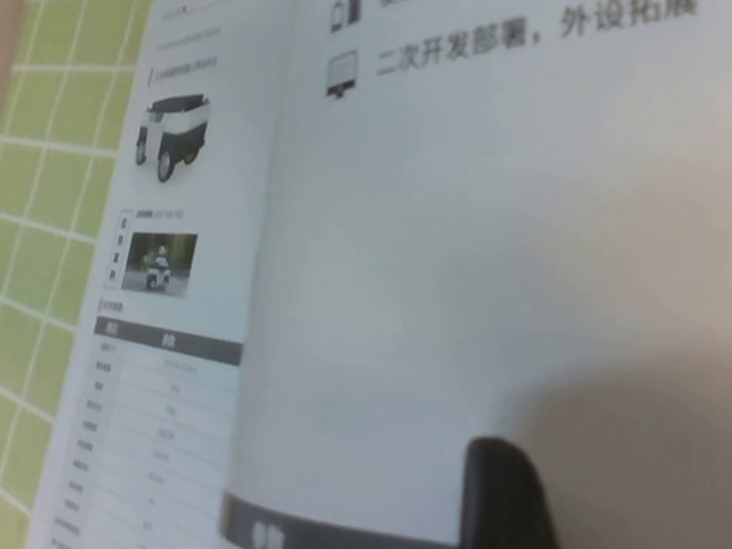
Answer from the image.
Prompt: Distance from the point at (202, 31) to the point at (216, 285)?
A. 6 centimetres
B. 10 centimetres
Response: B. 10 centimetres

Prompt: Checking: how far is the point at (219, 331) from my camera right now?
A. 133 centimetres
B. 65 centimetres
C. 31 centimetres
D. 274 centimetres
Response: C. 31 centimetres

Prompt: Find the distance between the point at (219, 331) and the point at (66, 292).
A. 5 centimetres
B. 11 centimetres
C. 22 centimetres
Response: B. 11 centimetres

